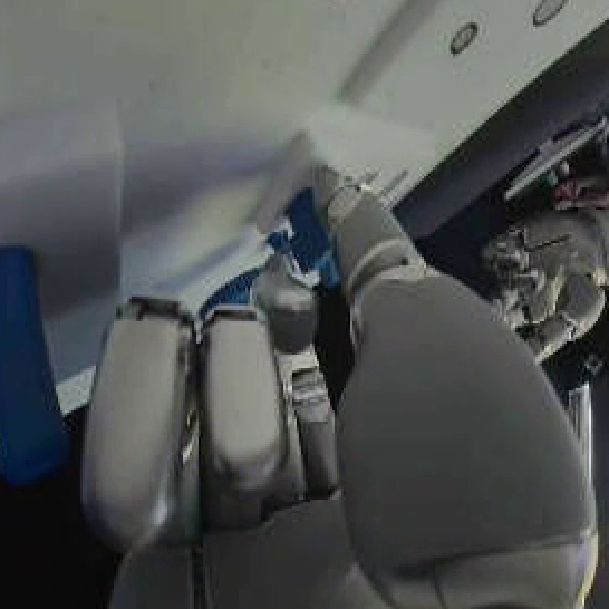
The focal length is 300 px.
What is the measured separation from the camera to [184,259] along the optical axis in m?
0.136

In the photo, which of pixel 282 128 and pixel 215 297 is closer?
pixel 282 128

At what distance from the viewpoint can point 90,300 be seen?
100 millimetres

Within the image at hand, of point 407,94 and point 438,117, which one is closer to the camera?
point 407,94

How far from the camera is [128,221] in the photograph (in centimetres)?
9.2

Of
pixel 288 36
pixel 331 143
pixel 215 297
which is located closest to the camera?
pixel 288 36

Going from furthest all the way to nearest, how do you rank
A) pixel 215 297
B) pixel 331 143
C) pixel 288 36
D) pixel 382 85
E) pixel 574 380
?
1. pixel 574 380
2. pixel 215 297
3. pixel 331 143
4. pixel 382 85
5. pixel 288 36

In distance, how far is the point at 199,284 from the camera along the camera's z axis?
174 mm

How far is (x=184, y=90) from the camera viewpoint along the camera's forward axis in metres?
0.066

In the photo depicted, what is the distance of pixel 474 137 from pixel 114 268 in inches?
9.84

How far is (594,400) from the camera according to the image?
161.3cm

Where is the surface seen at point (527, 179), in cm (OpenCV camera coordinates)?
(106.5, -51.1, 115.8)

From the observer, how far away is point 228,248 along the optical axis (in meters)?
0.159

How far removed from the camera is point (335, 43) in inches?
3.05

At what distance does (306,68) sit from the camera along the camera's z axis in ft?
0.266

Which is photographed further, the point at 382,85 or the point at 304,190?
the point at 304,190

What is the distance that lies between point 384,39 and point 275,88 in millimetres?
38

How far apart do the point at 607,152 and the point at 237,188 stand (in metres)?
1.682

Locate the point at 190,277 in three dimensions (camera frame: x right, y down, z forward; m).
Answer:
(-0.062, -0.012, 0.158)

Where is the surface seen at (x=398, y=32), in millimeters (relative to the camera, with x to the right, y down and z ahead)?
(27, -71, 79)

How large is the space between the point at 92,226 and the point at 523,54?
197 millimetres

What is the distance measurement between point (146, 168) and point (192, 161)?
1.6 cm

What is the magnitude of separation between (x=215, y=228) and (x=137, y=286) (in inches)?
1.63
